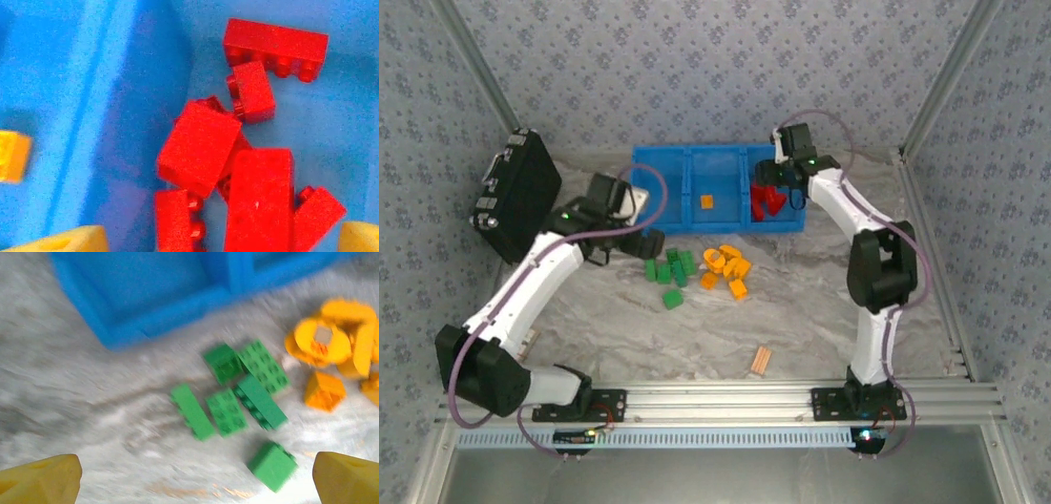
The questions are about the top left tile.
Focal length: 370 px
the red bricks @ <237, 196> offset from the fingertips along pointing direction (centimetres): 8
the red bricks @ <237, 196> horizontal offset from tool tip (centimetres): 1 to the right
